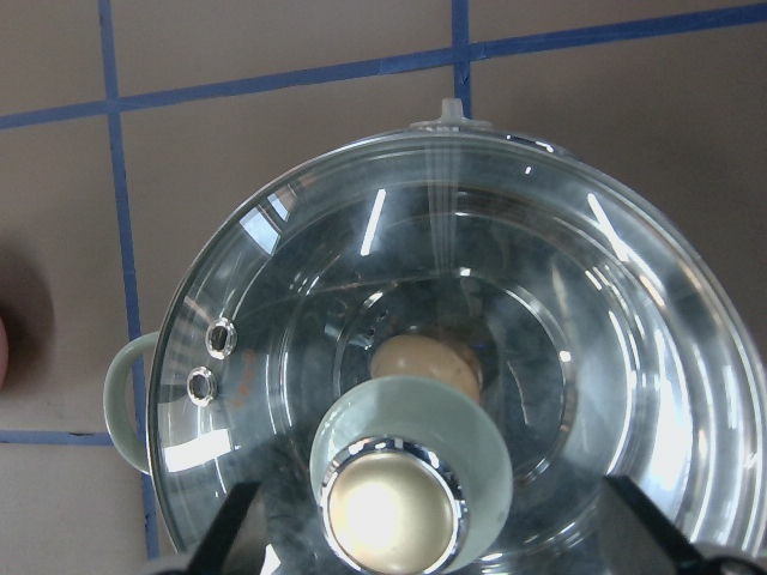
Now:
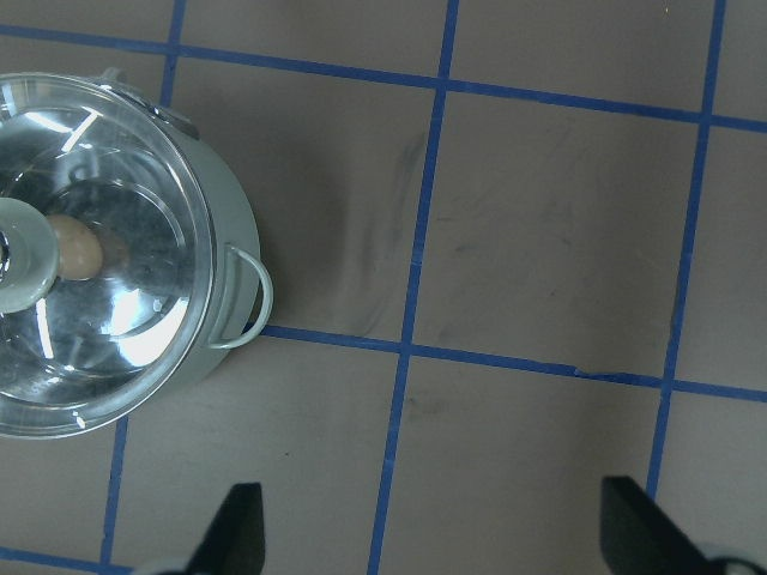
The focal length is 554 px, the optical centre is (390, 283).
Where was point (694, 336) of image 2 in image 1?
out of view
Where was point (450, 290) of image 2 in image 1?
out of view
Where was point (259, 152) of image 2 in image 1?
[623, 175]
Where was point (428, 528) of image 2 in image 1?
out of view
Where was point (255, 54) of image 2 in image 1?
[590, 27]
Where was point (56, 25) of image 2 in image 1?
[294, 64]
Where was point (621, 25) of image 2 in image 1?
out of view
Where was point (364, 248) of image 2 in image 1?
out of view
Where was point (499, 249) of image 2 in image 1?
out of view
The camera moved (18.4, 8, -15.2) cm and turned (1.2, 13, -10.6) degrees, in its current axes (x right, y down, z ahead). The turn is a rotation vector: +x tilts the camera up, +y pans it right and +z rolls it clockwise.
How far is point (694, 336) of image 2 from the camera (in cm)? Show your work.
Same point in image 1: out of view, so can't triangulate
Depth ≈ 49.4 cm
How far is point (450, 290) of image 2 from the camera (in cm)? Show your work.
Same point in image 1: out of view, so can't triangulate
Depth ≈ 49.5 cm
